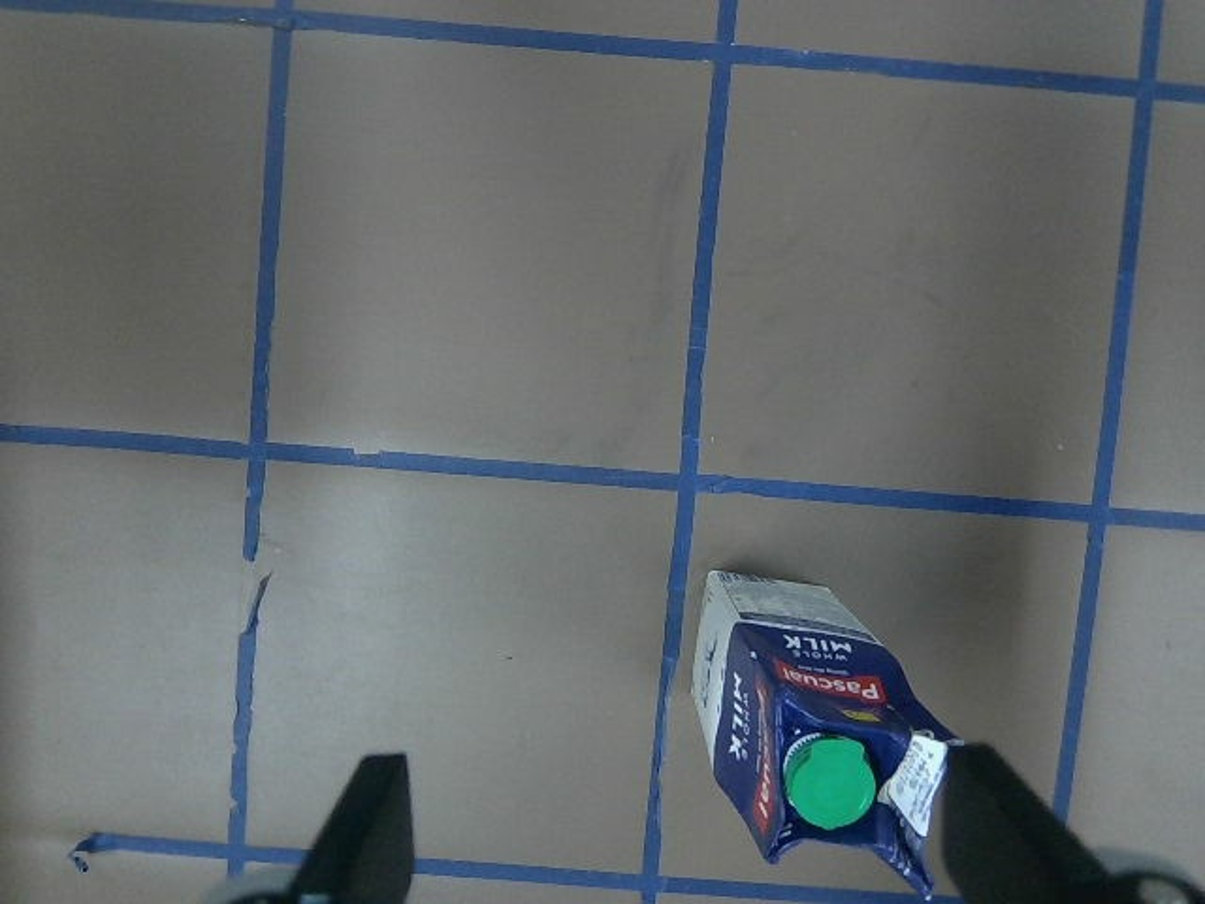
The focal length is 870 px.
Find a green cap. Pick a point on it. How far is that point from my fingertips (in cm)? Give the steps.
Where the fingertips would meet: at (672, 773), depth: about 16.0 cm
Green cap: at (831, 780), depth: about 31.4 cm
Forward = object depth - fingertip depth = 31.4 - 16.0 = 15.4 cm
Right of the fingertips: about 6.8 cm
Down from the fingertips: about 6.1 cm
Distance = sqrt(forward^2 + right^2 + down^2) = sqrt(15.4^2 + 6.8^2 + 6.1^2) = 17.9 cm
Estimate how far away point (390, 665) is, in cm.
50.6
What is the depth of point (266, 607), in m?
0.503
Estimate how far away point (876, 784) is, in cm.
32.1
